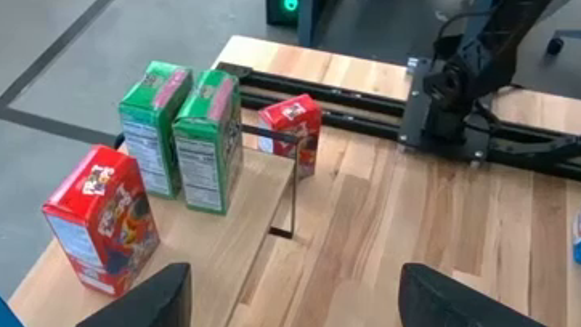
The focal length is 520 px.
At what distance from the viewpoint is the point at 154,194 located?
0.535 m

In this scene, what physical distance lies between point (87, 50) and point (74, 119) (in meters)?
0.473

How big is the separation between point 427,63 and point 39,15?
2.300 meters

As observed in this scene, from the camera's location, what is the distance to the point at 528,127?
80.7cm

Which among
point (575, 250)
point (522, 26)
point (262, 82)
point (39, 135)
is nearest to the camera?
point (522, 26)

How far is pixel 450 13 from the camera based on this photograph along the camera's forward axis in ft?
8.214

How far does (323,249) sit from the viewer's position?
672 mm

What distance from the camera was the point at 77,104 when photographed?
211.2cm

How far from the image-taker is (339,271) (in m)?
0.650

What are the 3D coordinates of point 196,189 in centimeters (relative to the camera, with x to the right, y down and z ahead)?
(-9.2, 2.6, 50.0)

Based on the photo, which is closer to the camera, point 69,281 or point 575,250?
point 69,281

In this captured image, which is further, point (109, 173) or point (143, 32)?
point (143, 32)

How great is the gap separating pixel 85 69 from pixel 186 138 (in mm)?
2039

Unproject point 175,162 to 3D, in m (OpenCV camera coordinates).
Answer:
(-0.113, -0.001, 0.505)

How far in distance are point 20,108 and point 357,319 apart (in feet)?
6.385

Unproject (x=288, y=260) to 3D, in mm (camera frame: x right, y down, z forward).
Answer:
(-4, 124, 659)

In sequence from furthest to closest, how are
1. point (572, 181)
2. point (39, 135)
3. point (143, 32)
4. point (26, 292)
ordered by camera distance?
point (143, 32)
point (39, 135)
point (572, 181)
point (26, 292)

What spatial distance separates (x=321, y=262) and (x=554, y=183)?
362 millimetres

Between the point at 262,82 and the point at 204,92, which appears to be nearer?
the point at 204,92

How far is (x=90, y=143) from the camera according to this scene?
1.959m

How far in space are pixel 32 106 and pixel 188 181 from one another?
1.890 m

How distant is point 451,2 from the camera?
101.14 inches

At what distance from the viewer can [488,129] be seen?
2.588 feet
